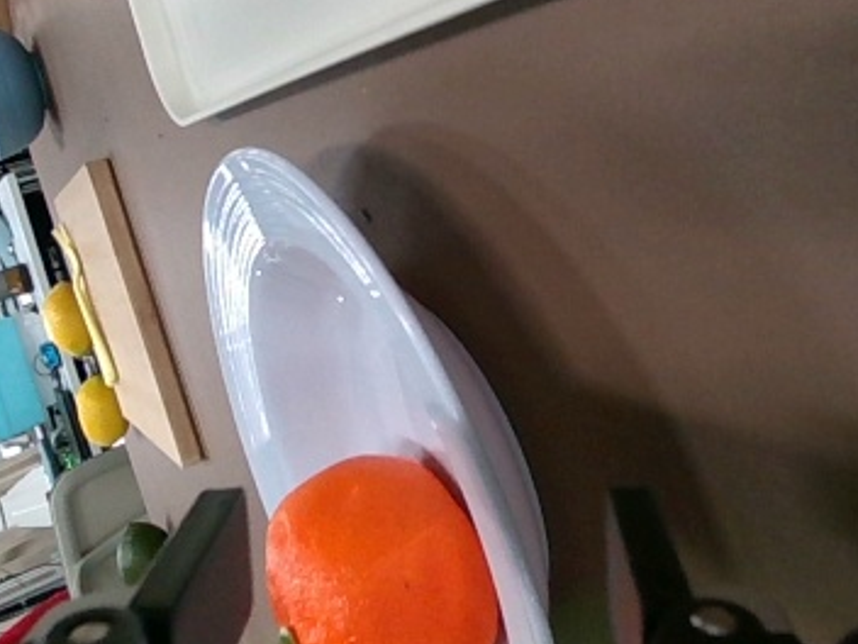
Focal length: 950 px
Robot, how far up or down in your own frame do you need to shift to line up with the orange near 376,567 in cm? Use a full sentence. According to the wrist camera, the orange near 376,567 sits relative to the claw's center line at 5 centimetres down.
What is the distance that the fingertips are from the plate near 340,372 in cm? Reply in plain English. Straight-line range from the fingertips to the plate near 340,372: 17 centimetres.
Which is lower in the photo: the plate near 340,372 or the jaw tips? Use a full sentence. The jaw tips are lower in the photo.
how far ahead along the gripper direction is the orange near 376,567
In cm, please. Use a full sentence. The fingertips would draw level with the orange near 376,567 after a forward move of 8 centimetres.
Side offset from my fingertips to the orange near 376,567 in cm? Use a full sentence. Measured sideways from the fingers, the position of the orange near 376,567 is 2 centimetres left.
